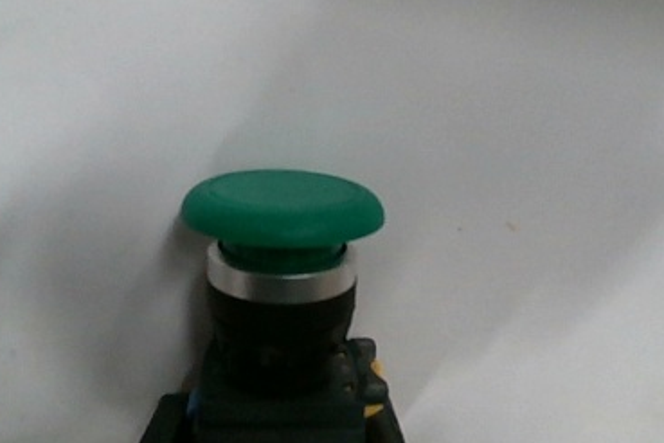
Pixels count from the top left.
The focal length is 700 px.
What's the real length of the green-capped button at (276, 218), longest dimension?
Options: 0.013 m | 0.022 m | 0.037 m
0.037 m
